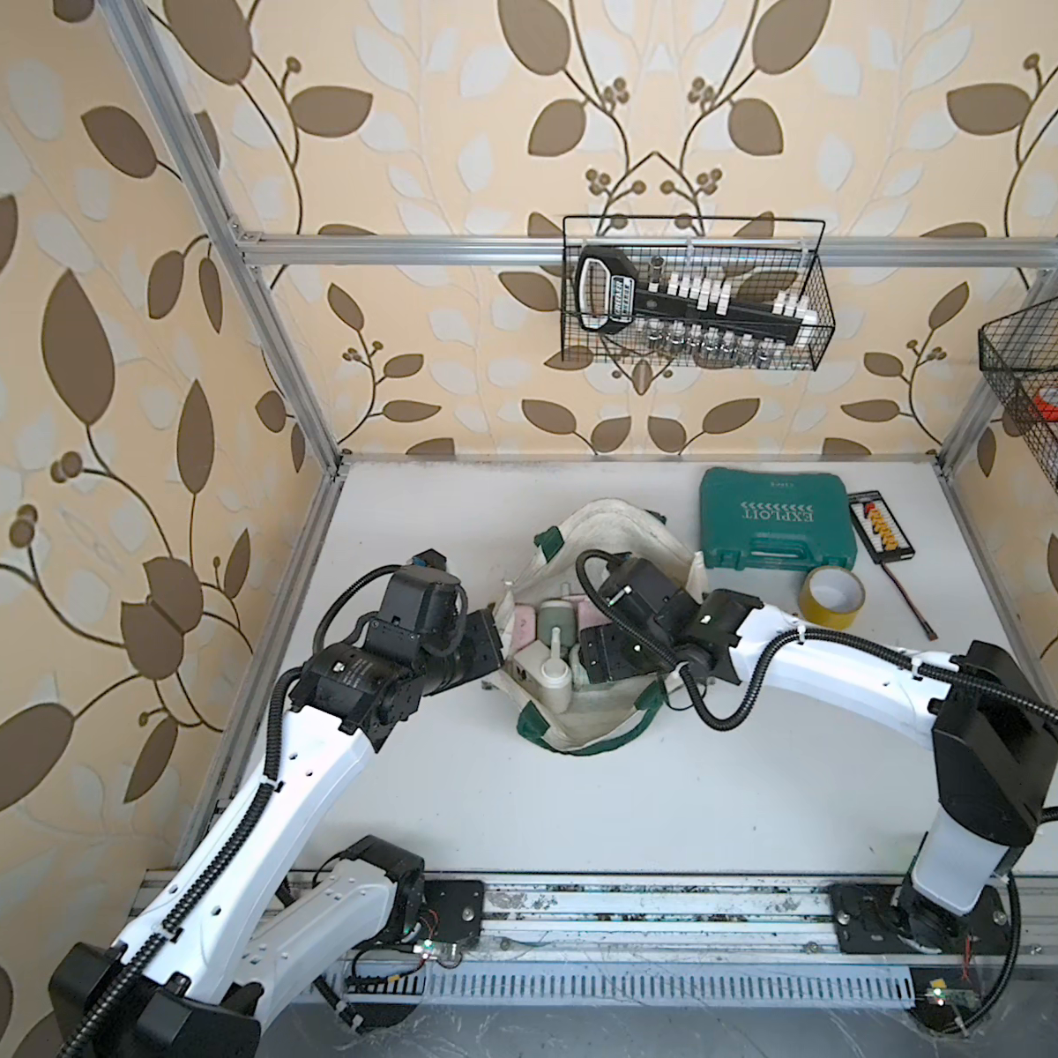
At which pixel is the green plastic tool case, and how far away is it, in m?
(752, 520), 1.067 m
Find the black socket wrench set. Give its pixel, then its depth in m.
(679, 316), 0.866 m
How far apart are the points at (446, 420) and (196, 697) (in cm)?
59.1
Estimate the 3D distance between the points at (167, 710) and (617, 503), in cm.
62.7
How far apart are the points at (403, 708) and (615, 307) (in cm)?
59.7
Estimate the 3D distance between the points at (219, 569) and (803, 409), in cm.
98.0
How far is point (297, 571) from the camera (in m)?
1.121
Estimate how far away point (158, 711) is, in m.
0.803
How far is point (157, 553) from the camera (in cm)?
80.3
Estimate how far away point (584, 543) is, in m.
0.887
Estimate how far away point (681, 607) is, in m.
0.661
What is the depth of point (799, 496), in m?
1.104
